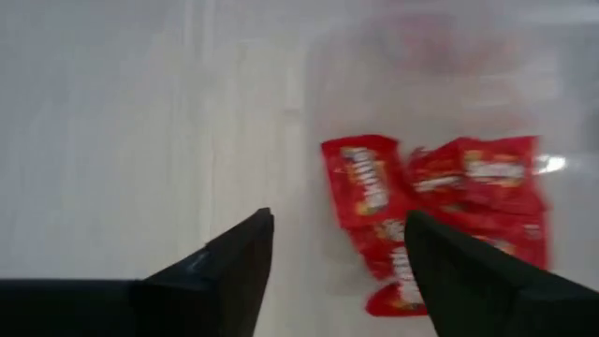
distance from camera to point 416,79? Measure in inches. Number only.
11.9

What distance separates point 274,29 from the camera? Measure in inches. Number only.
11.9

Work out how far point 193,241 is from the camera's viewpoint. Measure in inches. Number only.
10.5

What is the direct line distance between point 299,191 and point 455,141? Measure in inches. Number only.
5.9

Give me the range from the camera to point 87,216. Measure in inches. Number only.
10.4

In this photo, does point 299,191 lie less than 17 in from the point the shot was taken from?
Yes.

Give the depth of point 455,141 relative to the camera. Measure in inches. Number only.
10.9

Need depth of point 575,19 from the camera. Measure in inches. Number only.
12.7

